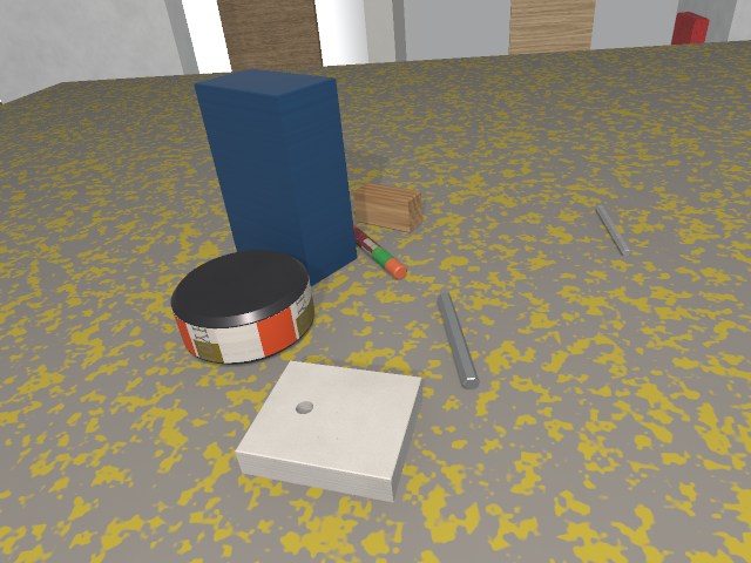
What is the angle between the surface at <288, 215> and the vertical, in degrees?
0°
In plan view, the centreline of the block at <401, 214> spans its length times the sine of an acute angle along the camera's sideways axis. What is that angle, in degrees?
54°
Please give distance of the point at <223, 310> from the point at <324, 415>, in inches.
4 inches
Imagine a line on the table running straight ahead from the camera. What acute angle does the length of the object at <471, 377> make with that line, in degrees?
1°
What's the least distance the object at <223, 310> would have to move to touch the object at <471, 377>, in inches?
3 inches
